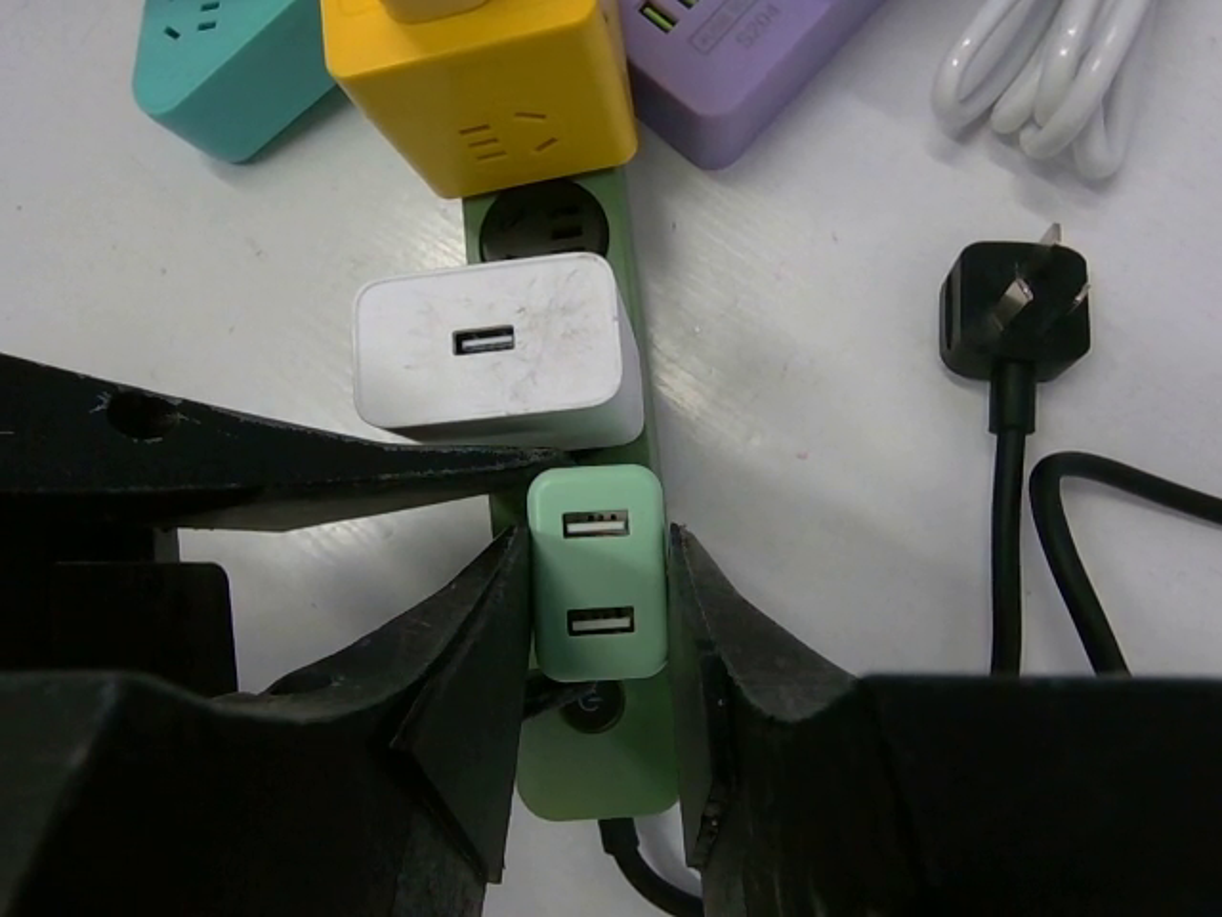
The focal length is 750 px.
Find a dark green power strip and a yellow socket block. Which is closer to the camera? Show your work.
Dark green power strip: pixel (596, 784), depth ≈ 4.9 cm
Yellow socket block: pixel (493, 96), depth ≈ 16.7 cm
Depths: 4.9 < 16.7
Closer: dark green power strip
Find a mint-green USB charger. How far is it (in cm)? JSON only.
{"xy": [596, 516], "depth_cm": 14.1}
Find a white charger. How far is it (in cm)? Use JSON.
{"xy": [503, 352], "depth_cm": 14.7}
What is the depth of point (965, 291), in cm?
20.4
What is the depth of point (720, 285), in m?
0.231
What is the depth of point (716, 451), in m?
0.226
